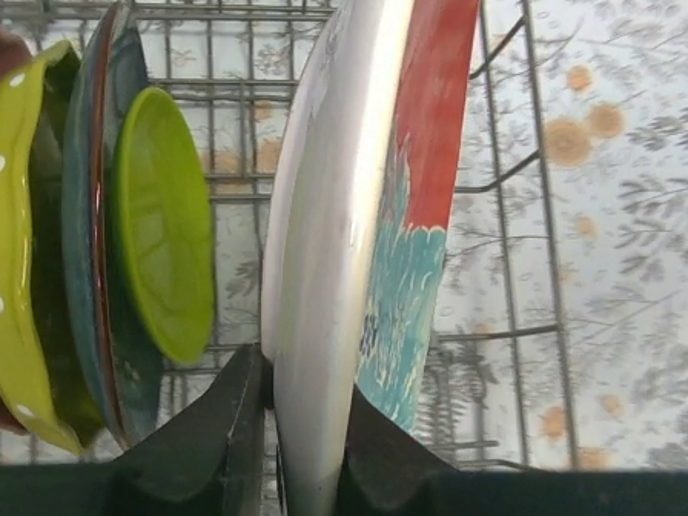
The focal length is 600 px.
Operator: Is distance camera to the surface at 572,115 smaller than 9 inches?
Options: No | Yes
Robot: No
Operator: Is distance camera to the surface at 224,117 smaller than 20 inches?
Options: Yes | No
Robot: Yes
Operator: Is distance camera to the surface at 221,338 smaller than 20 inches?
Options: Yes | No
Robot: Yes
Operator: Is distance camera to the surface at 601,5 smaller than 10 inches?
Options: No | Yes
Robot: No
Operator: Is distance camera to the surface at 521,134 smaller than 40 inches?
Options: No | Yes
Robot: Yes
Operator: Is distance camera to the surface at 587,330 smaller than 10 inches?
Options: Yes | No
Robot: No
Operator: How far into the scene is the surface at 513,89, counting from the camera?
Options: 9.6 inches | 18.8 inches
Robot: 18.8 inches
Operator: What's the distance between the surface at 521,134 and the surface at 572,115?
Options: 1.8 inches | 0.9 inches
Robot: 1.8 inches
